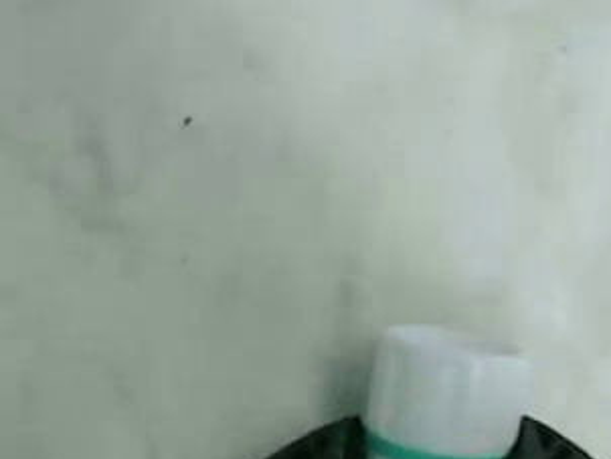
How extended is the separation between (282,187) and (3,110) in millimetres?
42

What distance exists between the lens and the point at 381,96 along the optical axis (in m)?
0.14

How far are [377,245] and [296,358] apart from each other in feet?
0.07

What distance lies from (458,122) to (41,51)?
0.204 ft

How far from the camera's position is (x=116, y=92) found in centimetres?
14.4

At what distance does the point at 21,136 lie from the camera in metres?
0.15

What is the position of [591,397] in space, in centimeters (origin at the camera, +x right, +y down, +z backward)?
(4.3, 2.5, -13.3)

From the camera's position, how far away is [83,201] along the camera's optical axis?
0.479 feet

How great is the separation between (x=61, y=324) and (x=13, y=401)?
0.56 inches

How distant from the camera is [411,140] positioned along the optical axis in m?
0.14

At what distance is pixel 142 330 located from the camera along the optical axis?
14.5 cm

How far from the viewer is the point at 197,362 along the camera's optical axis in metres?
0.14

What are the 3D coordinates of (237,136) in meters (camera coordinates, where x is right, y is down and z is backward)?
(-0.010, -0.014, -0.141)

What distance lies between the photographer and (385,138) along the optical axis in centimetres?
13.8

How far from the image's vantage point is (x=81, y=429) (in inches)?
5.78

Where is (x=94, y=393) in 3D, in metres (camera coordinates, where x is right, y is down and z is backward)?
(-0.032, 0.025, -0.146)

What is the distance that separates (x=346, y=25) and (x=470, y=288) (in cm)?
4.3
